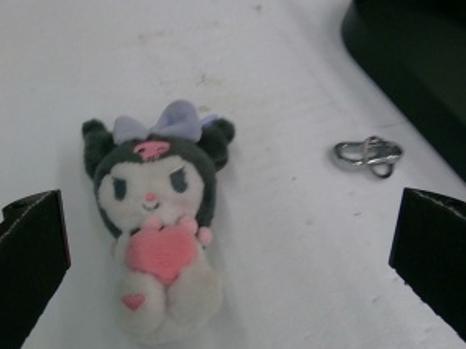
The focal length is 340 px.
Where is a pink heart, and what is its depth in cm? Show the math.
Pixel: (161, 247)
Opposite edges: (134, 236), (190, 262)
Apparent size = sqrt((190 - 134)^2 + (262 - 236)^2) = 62 px
Physical size: about 2.6 cm
Distance = focal length * physical size / apparent size = 340 * 2.6 / 62 = 14.3 cm
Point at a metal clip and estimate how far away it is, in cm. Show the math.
Pixel: (373, 153)
Opposite edges: (344, 141), (393, 163)
Apparent size = sqrt((393 - 344)^2 + (163 - 141)^2) = 54 px
Physical size: about 3.5 cm
Distance = focal length * physical size / apparent size = 340 * 3.5 / 54 = 22.0 cm
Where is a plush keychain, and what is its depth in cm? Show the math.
Pixel: (151, 167)
Opposite edges: (155, 126), (197, 328)
Apparent size = sqrt((197 - 155)^2 + (328 - 126)^2) = 206 px
Physical size: about 10.3 cm
Distance = focal length * physical size / apparent size = 340 * 10.3 / 206 = 17.0 cm
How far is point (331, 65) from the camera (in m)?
0.288
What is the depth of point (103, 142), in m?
0.191
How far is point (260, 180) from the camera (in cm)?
22.4
